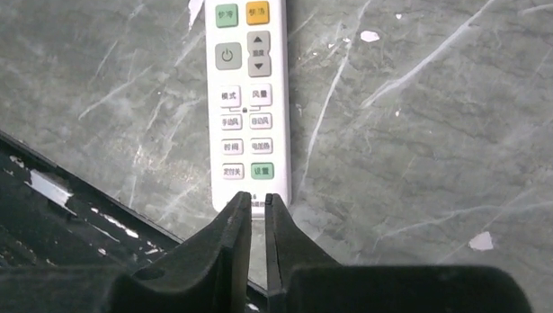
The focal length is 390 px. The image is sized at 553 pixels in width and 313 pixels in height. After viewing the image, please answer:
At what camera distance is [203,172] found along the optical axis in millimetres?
202

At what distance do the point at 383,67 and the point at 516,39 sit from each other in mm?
57

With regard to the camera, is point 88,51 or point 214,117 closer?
point 214,117

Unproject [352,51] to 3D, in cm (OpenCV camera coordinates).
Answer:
(3.5, -4.9, 18.3)

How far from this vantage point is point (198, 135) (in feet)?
0.661

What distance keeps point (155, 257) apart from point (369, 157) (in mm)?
124

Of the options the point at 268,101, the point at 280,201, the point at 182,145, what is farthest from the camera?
the point at 182,145

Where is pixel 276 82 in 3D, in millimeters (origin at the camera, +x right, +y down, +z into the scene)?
(0, -32, 171)

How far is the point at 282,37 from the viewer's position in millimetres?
172

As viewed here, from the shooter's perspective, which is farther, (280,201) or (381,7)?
(381,7)

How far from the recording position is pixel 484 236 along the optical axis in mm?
176

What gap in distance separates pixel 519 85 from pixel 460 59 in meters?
0.027

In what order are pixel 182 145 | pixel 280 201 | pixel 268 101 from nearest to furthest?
pixel 280 201, pixel 268 101, pixel 182 145

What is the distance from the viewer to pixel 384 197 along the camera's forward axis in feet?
0.604

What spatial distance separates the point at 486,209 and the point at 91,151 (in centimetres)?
20.3

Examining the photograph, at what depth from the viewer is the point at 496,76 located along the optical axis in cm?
17.1

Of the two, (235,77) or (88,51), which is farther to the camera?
(88,51)

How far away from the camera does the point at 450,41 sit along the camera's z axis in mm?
174

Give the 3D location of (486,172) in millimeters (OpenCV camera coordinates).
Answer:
(93, 7, 174)

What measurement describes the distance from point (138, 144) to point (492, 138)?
173 mm

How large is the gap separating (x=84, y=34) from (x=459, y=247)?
22.1cm

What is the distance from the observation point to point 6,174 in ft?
0.743

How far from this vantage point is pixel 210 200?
0.202 metres
